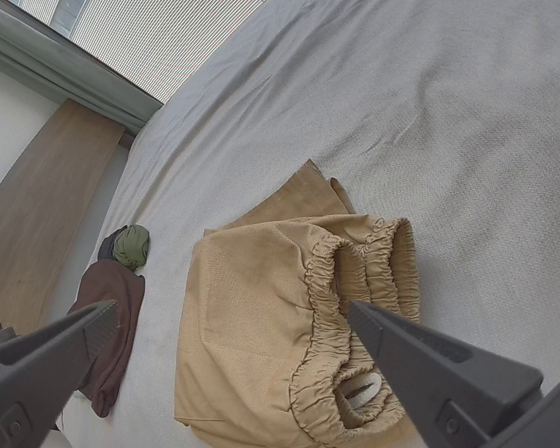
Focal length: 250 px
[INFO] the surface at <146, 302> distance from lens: 0.422 meters
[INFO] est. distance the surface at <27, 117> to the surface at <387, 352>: 1.588 meters
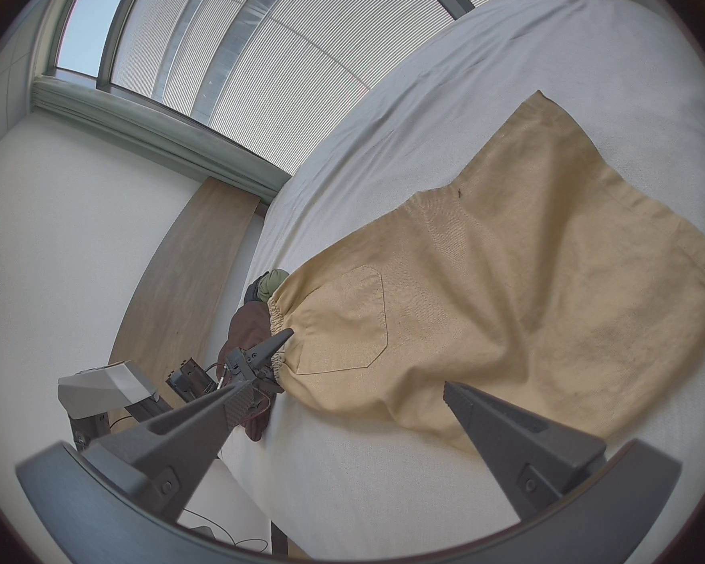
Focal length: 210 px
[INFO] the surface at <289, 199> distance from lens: 0.917 meters
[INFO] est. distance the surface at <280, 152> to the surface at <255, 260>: 0.740 meters
